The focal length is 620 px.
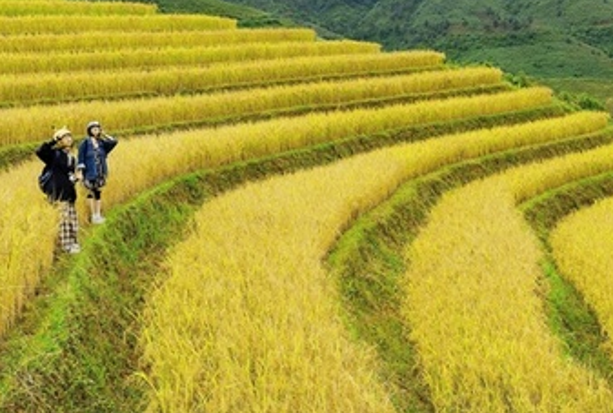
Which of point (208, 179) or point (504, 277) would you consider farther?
point (208, 179)

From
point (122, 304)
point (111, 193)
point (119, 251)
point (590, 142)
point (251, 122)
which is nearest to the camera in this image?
point (122, 304)

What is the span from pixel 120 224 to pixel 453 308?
408 cm

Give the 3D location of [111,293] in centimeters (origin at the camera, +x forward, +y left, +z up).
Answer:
(596, 187, -83)

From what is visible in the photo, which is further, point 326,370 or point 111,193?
point 111,193

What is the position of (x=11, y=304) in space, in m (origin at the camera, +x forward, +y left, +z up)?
(4.65, 2.22, -0.74)

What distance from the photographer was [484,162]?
15.4 metres

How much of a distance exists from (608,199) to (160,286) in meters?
12.7

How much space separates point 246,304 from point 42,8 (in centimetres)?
2069

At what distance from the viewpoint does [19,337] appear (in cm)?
449

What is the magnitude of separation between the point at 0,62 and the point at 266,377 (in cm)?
1413

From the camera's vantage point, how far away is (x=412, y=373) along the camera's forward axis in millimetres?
6420

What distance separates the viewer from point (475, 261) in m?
8.81

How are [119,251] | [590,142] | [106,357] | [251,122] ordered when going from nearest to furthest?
[106,357]
[119,251]
[251,122]
[590,142]

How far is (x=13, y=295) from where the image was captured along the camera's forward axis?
15.4 feet

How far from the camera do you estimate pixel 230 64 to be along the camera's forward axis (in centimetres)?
1946

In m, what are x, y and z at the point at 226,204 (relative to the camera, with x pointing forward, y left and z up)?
(9.38, 1.22, 0.03)

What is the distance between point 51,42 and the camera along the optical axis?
59.5 ft

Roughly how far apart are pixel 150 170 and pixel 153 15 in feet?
56.9

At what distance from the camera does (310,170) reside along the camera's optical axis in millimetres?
12397

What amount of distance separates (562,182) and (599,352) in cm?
815

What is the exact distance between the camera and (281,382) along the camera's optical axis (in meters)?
4.34
